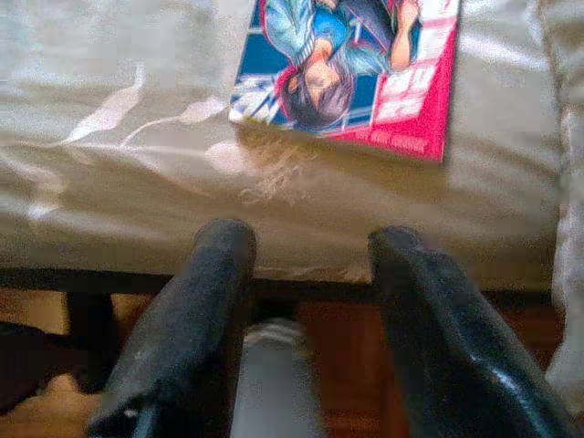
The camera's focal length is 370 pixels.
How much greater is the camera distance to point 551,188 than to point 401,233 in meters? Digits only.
0.142
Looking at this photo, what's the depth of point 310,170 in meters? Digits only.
0.245
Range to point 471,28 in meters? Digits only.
0.261
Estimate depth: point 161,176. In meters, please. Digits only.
0.245
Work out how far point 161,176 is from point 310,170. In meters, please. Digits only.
0.100
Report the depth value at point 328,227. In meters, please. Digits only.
0.259
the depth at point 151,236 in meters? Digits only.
0.265
